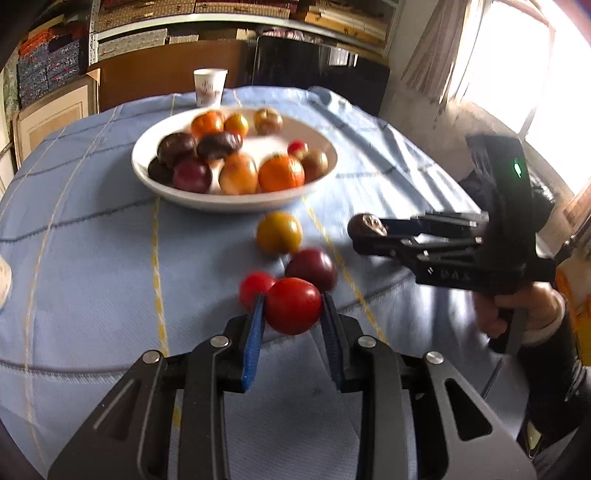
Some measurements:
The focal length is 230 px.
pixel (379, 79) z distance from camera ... 47.5 inches
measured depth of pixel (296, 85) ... 42.9 inches
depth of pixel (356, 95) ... 49.8 inches
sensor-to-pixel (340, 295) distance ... 7.2 inches
